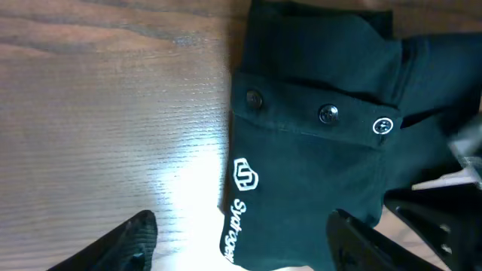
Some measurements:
1. How much does the wrist need to advance for the fingertips to be even with the fabric near (312, 168)? Answer in metres.
About 0.076m
2. Determine whether the gripper is lined up with the fabric near (312, 168) to a tolerance of 0.04m.
No
